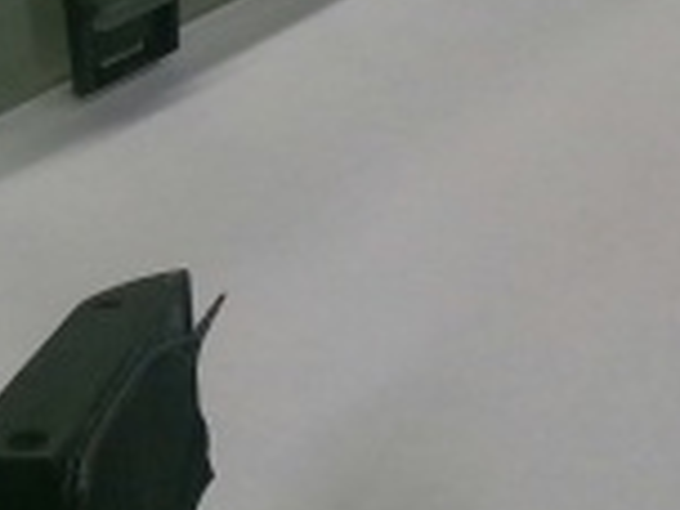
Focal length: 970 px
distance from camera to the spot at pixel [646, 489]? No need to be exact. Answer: 0.17 meters
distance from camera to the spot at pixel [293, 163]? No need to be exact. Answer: 0.21 meters
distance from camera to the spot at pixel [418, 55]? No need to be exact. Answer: 0.25 meters
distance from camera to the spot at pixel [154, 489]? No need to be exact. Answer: 0.09 meters
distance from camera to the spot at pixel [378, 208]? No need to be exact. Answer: 0.21 meters
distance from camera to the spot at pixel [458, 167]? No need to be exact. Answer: 0.22 meters
